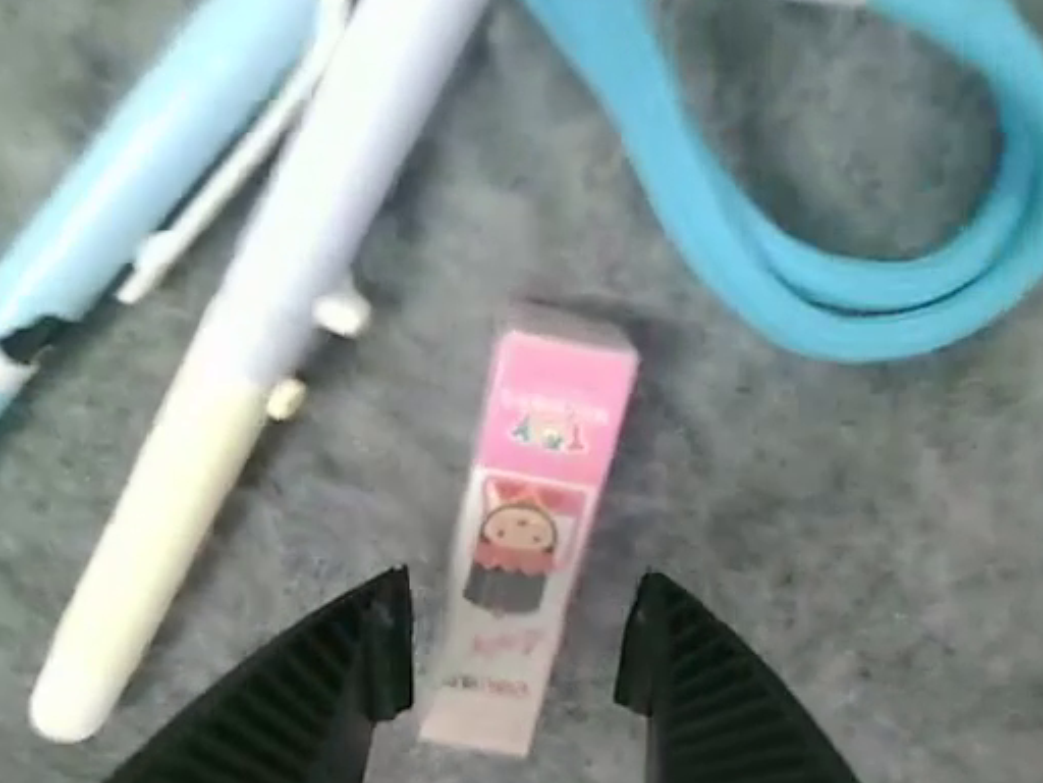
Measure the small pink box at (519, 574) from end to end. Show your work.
Actual size ≈ 6.1 cm
Edge pixels: (482, 751), (574, 314)
Apparent size = √((574 - 482)² + (751 - 314)²) = 447 px
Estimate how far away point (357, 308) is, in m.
0.114
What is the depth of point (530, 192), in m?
0.115
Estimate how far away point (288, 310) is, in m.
0.111
